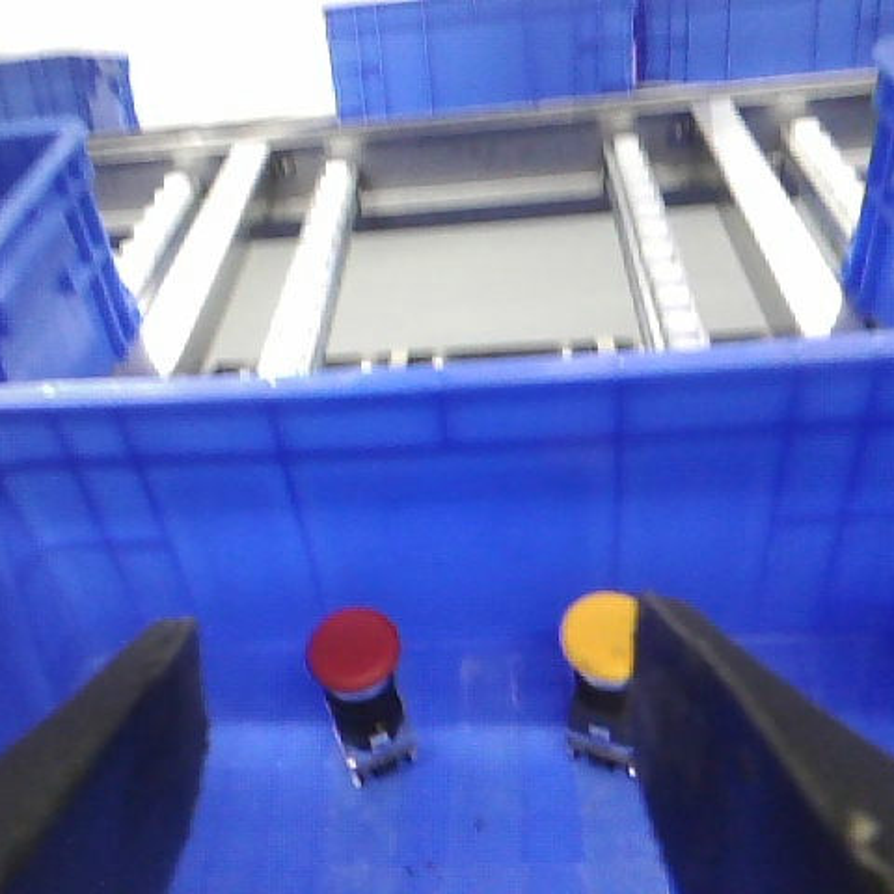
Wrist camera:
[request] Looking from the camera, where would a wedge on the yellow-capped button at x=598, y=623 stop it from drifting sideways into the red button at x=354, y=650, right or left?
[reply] left
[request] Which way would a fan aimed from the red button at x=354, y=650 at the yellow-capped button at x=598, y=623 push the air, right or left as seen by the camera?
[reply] right
